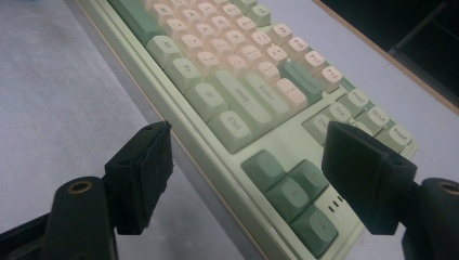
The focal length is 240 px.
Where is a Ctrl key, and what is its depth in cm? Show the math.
Position in the image: (232, 131)
Endpoints: (219, 115), (243, 146)
Span in pixels = √((243 - 219)² + (146 - 115)²) = 39 px
Actual span ≈ 2.2 cm
Distance from the camera = focal length × actual span / span in pixels = 240 × 2.2 / 39 = 13.5 cm
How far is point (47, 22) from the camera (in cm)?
16.6
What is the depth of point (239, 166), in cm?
12.5
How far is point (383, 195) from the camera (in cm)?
6.9
